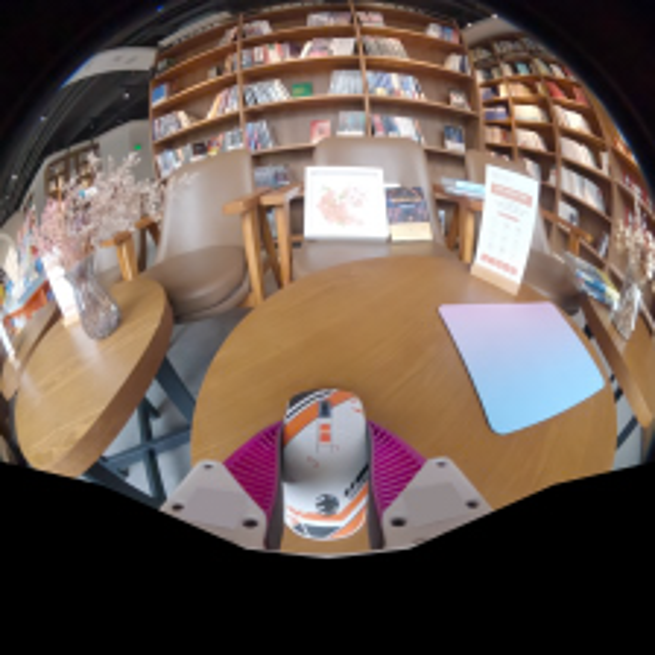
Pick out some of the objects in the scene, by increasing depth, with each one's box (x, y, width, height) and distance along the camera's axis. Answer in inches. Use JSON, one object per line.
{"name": "pink blue mouse pad", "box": [439, 304, 166, 132], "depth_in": 9.5}
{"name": "white sign stand", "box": [471, 167, 67, 128], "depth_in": 12.5}
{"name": "beige leather chair", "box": [143, 149, 123, 173], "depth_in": 31.0}
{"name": "beige leather chair", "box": [289, 137, 164, 141], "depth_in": 31.6}
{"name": "dark book", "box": [386, 187, 47, 53], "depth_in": 31.7}
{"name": "dark book", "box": [444, 126, 21, 26], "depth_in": 53.0}

